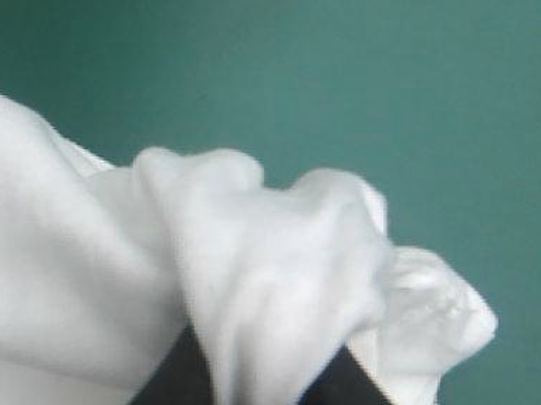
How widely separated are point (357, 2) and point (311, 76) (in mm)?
26

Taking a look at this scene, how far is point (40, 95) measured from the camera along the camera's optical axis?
202mm

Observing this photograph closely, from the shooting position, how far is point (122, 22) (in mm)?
204

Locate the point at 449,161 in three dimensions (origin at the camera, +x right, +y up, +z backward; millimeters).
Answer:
(51, 12, -202)

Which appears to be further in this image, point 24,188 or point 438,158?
point 438,158

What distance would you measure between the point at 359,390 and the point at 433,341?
0.087 meters

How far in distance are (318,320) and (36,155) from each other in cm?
8.7

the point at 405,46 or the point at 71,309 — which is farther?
the point at 405,46

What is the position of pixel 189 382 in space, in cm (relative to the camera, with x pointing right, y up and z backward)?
(-1.1, -2.5, -9.6)

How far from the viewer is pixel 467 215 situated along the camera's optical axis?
20.0cm

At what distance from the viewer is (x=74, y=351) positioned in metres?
0.162

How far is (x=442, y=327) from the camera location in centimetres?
17.9

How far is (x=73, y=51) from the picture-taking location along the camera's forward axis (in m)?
0.203

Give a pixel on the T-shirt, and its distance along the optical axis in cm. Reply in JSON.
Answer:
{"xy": [267, 283], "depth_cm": 10.6}

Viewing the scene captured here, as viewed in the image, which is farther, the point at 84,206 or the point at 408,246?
the point at 408,246

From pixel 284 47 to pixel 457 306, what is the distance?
8.7 centimetres

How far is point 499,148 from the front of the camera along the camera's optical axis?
0.663ft

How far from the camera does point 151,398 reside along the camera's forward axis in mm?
92
